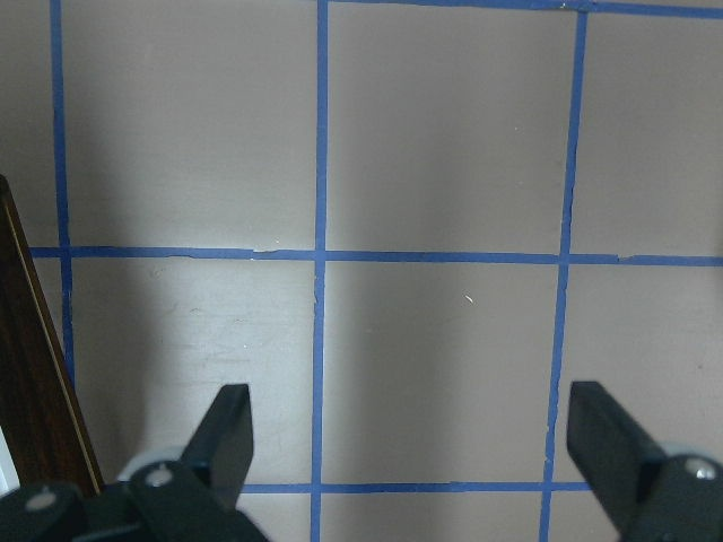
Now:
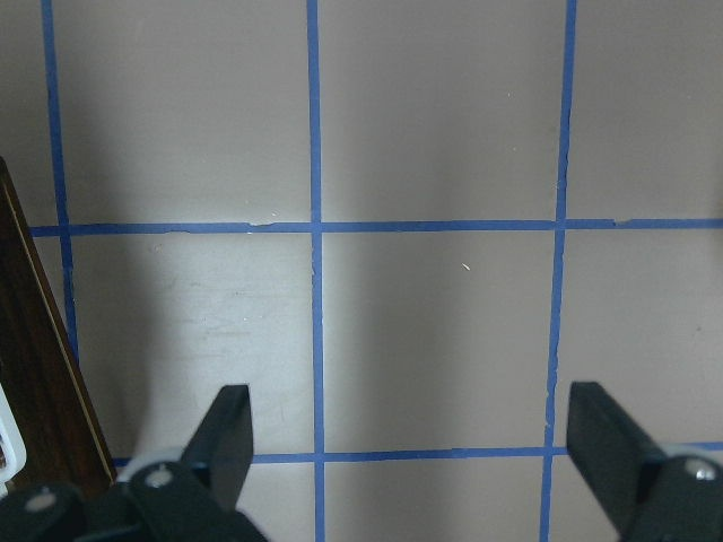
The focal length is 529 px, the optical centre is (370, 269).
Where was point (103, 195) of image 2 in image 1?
[105, 218]
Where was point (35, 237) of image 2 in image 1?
[35, 258]
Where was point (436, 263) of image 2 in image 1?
[439, 294]
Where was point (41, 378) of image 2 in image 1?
[35, 404]
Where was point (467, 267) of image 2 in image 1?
[469, 298]
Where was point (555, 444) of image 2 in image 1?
[554, 479]
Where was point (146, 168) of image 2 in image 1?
[150, 192]
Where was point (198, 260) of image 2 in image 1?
[199, 285]
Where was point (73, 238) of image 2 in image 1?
[74, 261]
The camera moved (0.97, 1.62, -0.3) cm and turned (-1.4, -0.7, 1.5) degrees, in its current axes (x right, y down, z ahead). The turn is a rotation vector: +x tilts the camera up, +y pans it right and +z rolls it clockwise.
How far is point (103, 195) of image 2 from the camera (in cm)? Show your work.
Match in image 1: (105, 218)
Lens distortion: small
Corrected for the turn = (105, 218) rotated by (1.4, 0.7, -1.5) degrees = (111, 212)
Parallax in y = 212 - 195 = 17 px
Pixels from centre = 212 - 269 = -57 px
Depth = (focal length · move down - pixels from centre · move ahead) / parallax = (529 · 1.62 - (-57) · (-0.3)) / 17 = (856.98 - 17.1) / 17 = 839.88 / 17 = 49.4 cm
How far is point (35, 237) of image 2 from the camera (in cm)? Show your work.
Match in image 1: (35, 258)
Lens distortion: small
Corrected for the turn = (35, 258) rotated by (1.4, 0.7, -1.5) degrees = (43, 254)
Parallax in y = 254 - 237 = 17 px
Pixels from centre = 254 - 269 = -15 px
Depth = (focal length · move down - pixels from centre · move ahead) / parallax = (529 · 1.62 - (-15) · (-0.3)) / 17 = (856.98 - 4.5) / 17 = 852.48 / 17 = 50.1 cm
